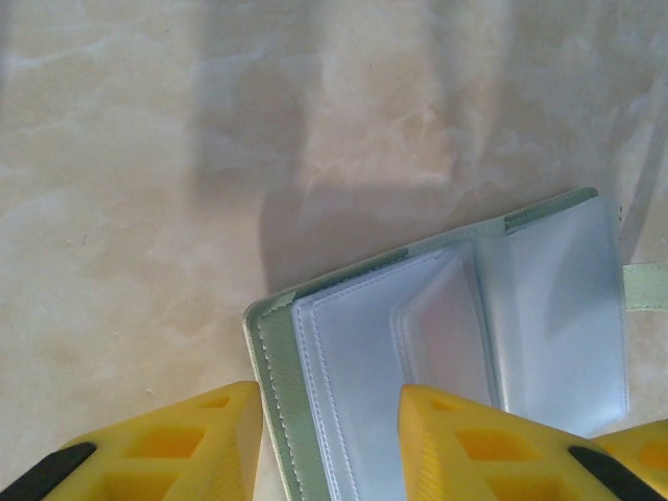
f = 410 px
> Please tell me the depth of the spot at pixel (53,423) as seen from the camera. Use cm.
9.4 centimetres.
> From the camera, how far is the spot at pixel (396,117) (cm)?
13.2 centimetres.
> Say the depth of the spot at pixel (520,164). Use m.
0.159 metres.
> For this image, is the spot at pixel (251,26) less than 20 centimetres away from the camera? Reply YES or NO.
YES.
